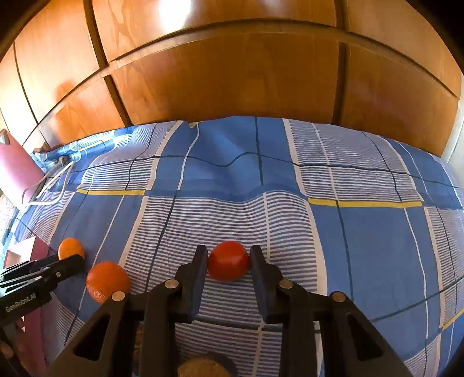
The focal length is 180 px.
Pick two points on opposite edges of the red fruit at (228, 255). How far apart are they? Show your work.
Real size: about 2.9 cm
Edge pixels: (228, 240), (228, 282)
Apparent size = 282 - 240 = 42 px
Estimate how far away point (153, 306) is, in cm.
6.0
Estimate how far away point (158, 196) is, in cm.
18.1
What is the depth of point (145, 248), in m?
0.148
